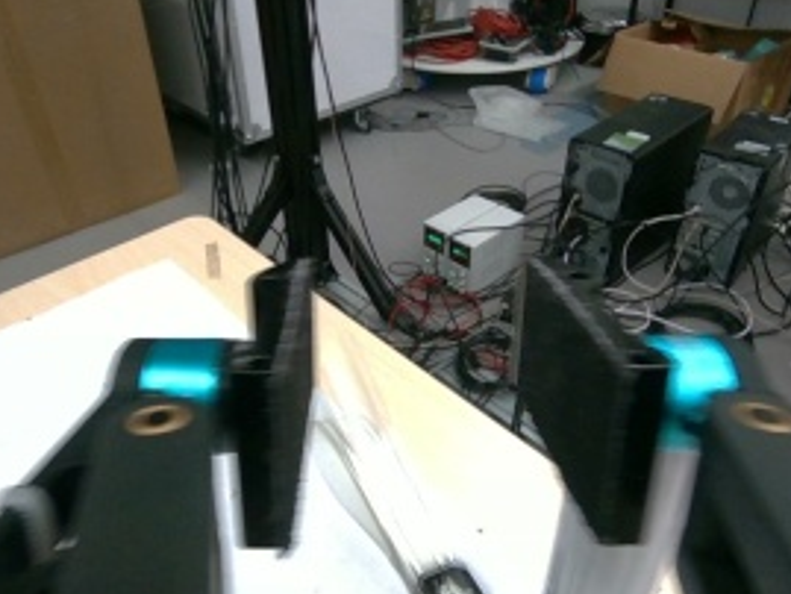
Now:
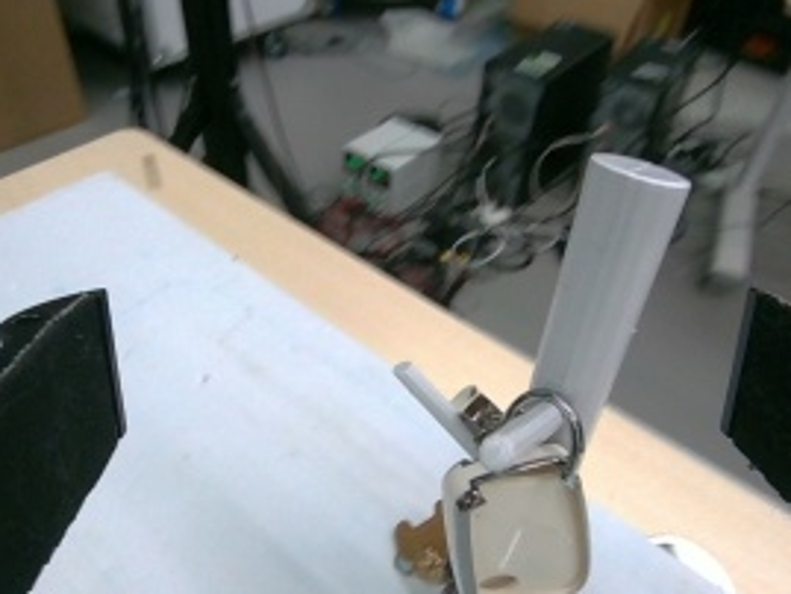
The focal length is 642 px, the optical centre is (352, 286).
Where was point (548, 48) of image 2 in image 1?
[638, 123]
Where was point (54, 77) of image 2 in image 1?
[153, 154]
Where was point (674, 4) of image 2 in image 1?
[779, 75]
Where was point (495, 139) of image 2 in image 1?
[581, 217]
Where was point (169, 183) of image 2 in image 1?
[226, 273]
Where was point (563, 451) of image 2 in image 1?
out of view
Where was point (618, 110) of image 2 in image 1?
[718, 186]
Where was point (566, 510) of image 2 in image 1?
out of view
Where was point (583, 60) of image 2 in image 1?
[678, 134]
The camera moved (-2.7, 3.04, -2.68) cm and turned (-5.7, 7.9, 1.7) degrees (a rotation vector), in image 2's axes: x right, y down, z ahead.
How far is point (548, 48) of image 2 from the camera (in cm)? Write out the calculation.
Same point in image 1: (638, 123)
Lens distortion: small
Without the rotation = (638, 123) rotated by (5.7, -7.9, -1.7) degrees = (539, 56)
Disparity in x = 539 - 548 = -9 px, too small to triangulate
Estimated depth: about 157.5 cm
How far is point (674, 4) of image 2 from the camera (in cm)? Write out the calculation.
Same point in image 1: (779, 75)
Lens distortion: small
Without the rotation = (779, 75) rotated by (5.7, -7.9, -1.7) degrees = (667, 10)
Disparity in x = 667 - 674 = -7 px, too small to triangulate
Estimated depth: about 222.4 cm
